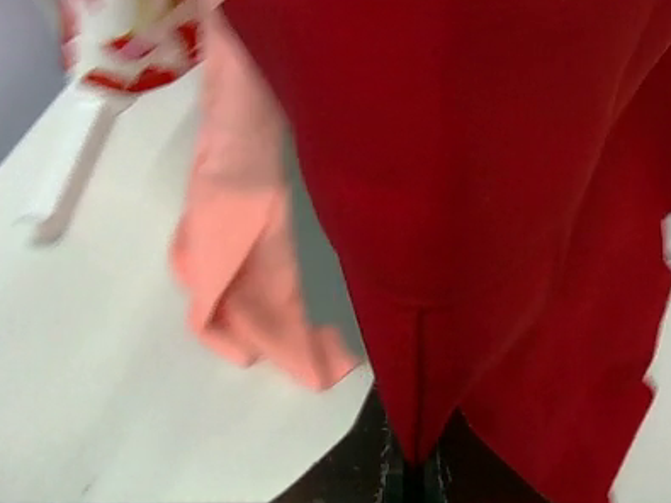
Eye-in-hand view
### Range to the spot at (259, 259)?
47.7 centimeters, roughly.

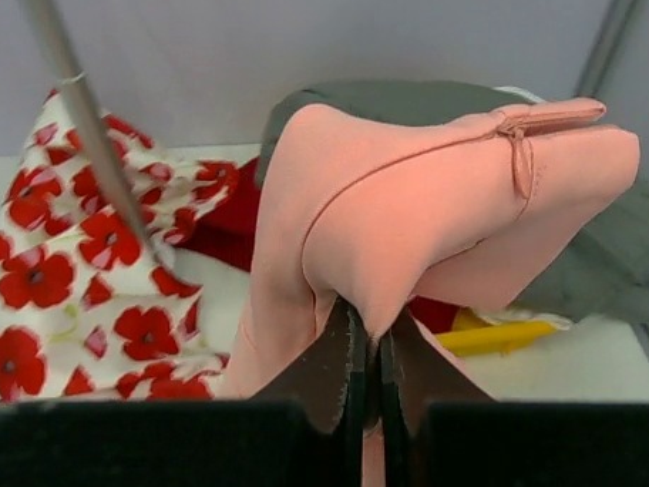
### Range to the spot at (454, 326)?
54.7 centimeters, roughly.

